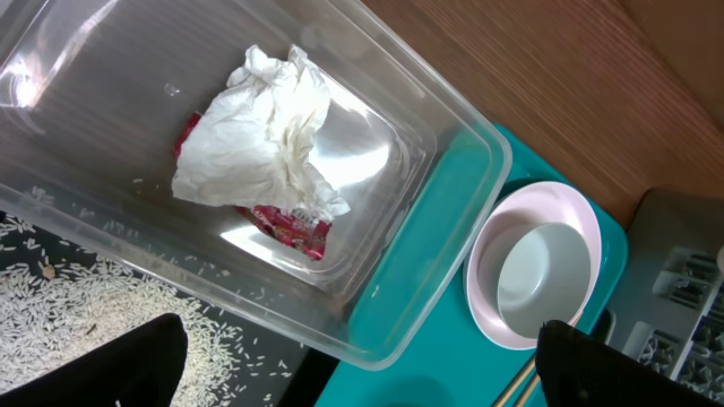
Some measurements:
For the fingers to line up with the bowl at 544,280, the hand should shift 20.4 centimetres right.
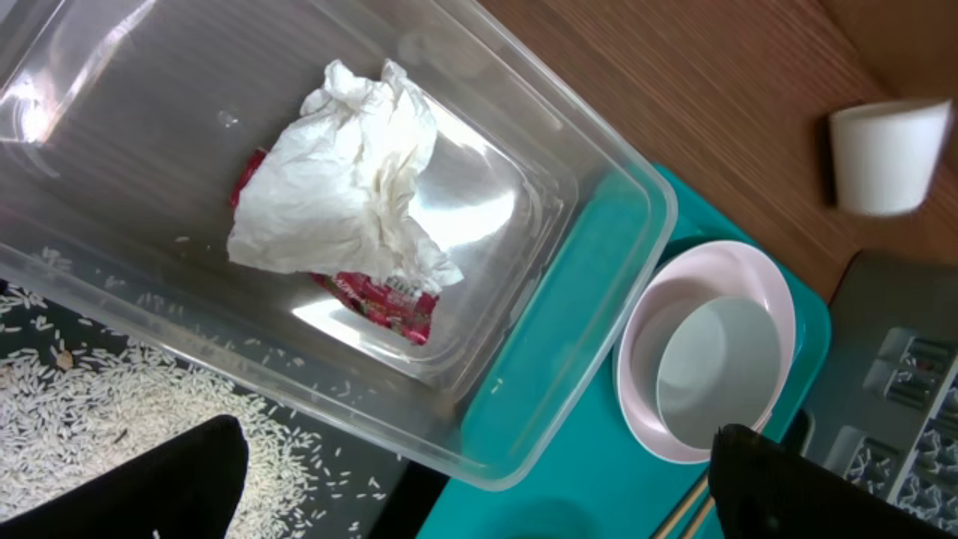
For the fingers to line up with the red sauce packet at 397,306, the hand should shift 4.8 centimetres left.
